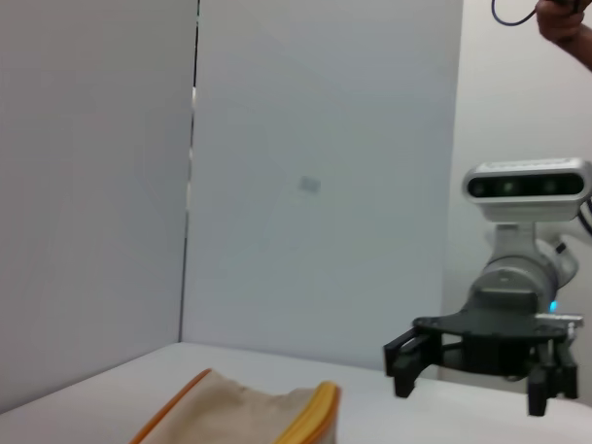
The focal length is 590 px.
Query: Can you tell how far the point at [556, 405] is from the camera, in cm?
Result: 74.9 cm
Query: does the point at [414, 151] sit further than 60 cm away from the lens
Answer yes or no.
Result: yes
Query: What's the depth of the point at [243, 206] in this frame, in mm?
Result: 919 mm
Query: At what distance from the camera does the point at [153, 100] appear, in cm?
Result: 83.1 cm
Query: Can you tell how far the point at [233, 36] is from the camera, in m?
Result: 0.914 m
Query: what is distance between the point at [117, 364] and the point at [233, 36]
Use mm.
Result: 514 mm
